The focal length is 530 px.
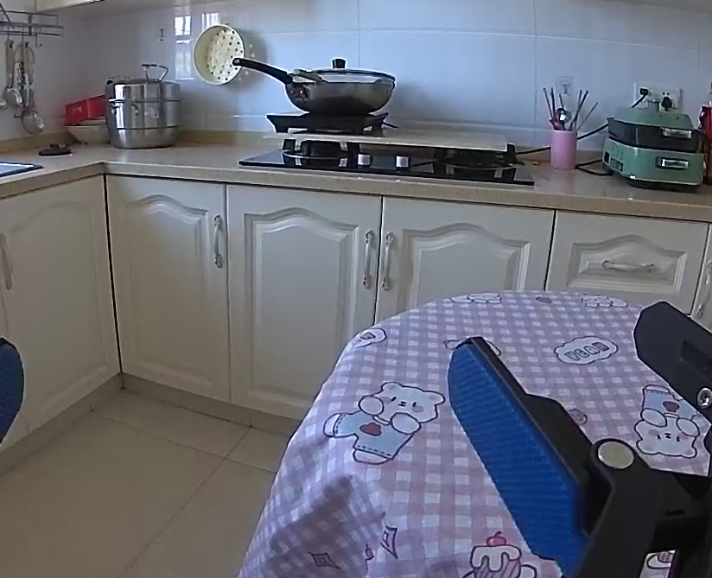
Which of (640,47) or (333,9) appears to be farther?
(333,9)

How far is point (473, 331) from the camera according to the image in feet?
2.211

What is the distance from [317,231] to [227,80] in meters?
0.827

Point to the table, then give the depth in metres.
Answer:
(416, 524), 0.369 metres

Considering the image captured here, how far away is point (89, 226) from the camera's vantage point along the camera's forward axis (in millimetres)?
1361

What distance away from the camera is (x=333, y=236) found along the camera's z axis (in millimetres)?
1282

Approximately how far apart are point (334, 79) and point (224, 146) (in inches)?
22.97

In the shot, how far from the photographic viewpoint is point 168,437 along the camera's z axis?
4.829ft

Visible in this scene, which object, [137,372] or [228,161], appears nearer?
[228,161]

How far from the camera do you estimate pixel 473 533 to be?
35.5 centimetres

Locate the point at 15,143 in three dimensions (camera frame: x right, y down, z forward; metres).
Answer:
(-1.209, -0.494, 1.578)

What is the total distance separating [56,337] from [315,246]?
756 mm

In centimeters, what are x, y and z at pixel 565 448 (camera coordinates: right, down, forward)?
(3.9, 3.0, 9.0)

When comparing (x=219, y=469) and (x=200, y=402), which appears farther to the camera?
(x=200, y=402)

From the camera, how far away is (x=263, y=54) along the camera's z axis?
171.8 centimetres

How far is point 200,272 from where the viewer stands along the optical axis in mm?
1416

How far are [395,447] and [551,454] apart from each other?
377 mm

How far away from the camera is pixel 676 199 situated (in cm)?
109.8
